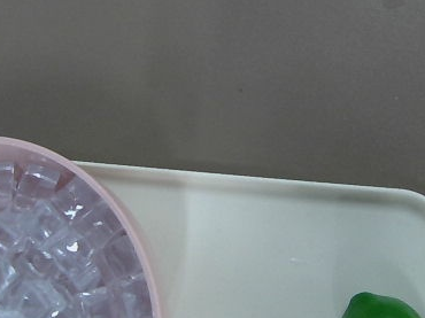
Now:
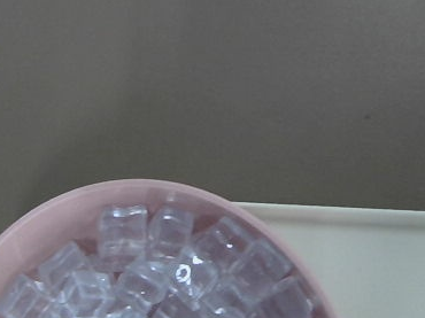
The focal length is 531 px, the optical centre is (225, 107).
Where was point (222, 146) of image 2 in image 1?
[109, 112]
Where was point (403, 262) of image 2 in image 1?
[260, 226]
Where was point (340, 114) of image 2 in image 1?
[217, 86]
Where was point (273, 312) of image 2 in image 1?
[115, 264]
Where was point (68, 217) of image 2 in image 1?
out of view
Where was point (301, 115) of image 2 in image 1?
[182, 86]
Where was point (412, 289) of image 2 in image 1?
[266, 251]
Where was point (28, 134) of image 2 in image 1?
out of view
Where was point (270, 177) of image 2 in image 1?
[149, 143]
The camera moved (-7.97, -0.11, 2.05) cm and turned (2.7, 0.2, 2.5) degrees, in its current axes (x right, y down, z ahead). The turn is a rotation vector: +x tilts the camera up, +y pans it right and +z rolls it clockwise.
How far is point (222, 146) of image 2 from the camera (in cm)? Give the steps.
In image 1: (109, 112)
Lens distortion: small
With the camera's turn undone = (109, 112) rotated by (-2.7, -0.2, -2.5) degrees = (108, 142)
Disparity in x = 108 - 222 = -114 px
Pixels from centre = 108 - 225 = -117 px
Depth = (focal length · move right - pixels from centre · move ahead) / disparity = (531 · (-7.97) - (-117) · 2.05) / (-114) = (-4232.07 - (-239.85)) / (-114) = -3992.22 / (-114) = 35.0 cm
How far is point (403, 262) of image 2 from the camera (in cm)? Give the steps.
In image 1: (260, 226)
Lens distortion: small
With the camera's turn undone = (260, 226) rotated by (-2.7, -0.2, -2.5) degrees = (264, 251)
Disparity in x = 264 - 403 = -139 px
Pixels from centre = 264 - 225 = 39 px
Depth = (focal length · move right - pixels from centre · move ahead) / disparity = (531 · (-7.97) - 39 · 2.05) / (-139) = (-4232.07 - 79.95) / (-139) = -4312.02 / (-139) = 31.0 cm
